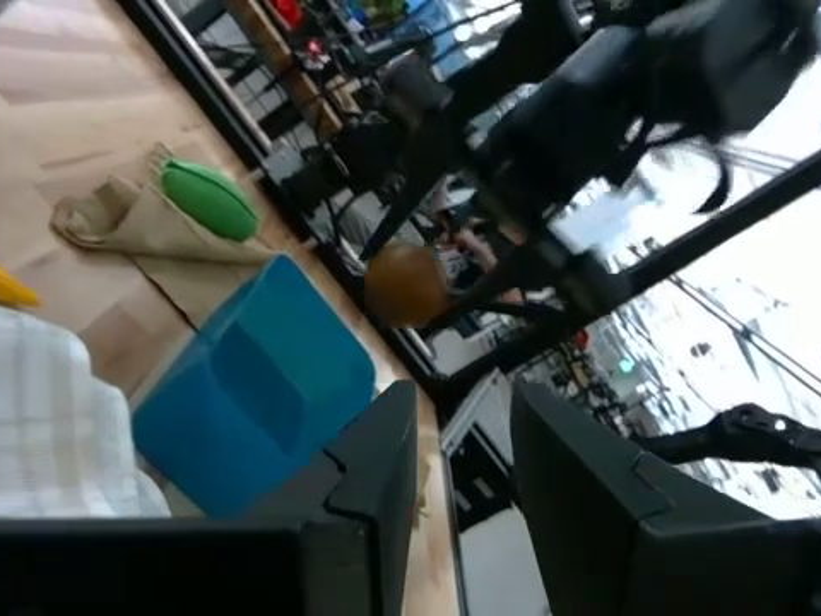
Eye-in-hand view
### How far does the white cloth at (2, 444) sit from the gripper fingertips?
19.1 centimeters

